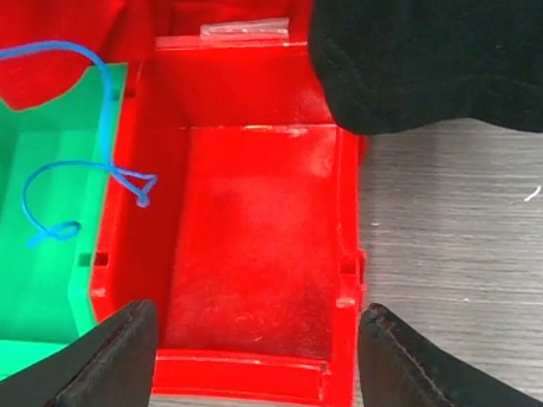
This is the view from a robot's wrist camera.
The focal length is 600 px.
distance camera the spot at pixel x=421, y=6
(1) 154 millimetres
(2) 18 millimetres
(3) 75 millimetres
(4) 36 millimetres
1
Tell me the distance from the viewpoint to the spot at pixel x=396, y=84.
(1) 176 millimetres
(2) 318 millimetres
1
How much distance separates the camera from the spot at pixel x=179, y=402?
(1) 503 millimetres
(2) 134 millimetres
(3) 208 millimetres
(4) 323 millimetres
4
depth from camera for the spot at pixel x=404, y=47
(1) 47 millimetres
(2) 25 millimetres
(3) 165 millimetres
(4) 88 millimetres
3
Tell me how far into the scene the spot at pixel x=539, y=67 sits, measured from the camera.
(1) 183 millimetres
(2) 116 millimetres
1
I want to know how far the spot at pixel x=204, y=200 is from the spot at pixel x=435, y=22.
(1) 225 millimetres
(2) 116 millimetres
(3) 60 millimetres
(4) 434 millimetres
1
